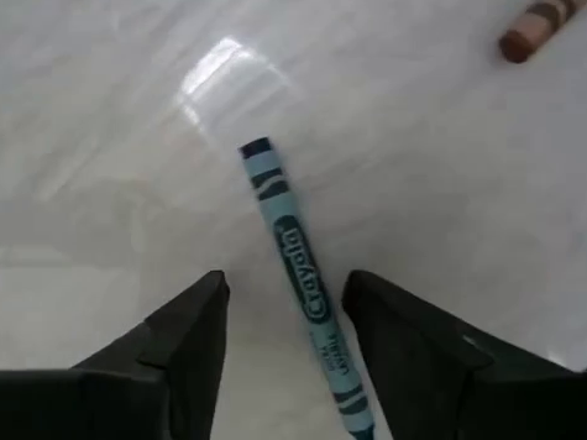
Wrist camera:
Query: If the end effector wanted to touch the brown-tipped paper-wrapped crayon at <548, 15>, how should it shift along each of its own axes?
(A) right: 0.05 m, then up: 0.07 m, then back: 0.00 m
(B) right: 0.05 m, then down: 0.07 m, then back: 0.00 m
(C) left: 0.05 m, then up: 0.07 m, then back: 0.00 m
(D) left: 0.05 m, then down: 0.07 m, then back: 0.00 m
Result: A
Query: In the end effector frame, what up/down move lines me up with the teal-grey crayon at <262, 161>?
(A) up: 0.04 m
(B) down: 0.04 m
Result: A
